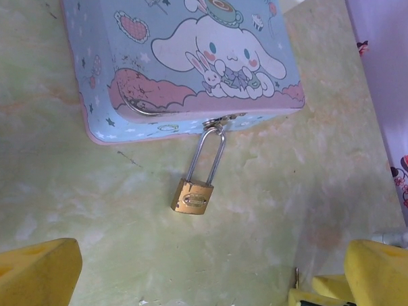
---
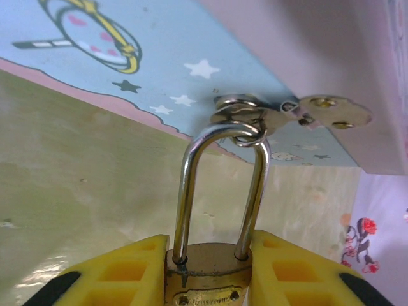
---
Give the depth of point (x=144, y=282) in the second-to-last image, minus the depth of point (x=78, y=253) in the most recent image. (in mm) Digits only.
90
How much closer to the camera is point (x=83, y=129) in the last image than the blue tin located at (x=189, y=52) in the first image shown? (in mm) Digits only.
70
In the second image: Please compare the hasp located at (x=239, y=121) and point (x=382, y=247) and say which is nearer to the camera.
hasp located at (x=239, y=121)
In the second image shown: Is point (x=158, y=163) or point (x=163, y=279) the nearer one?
point (x=163, y=279)
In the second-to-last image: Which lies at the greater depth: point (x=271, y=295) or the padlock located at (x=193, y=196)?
point (x=271, y=295)
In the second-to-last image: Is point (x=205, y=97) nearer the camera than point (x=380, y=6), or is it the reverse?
point (x=205, y=97)
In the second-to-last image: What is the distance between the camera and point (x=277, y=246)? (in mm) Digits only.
283
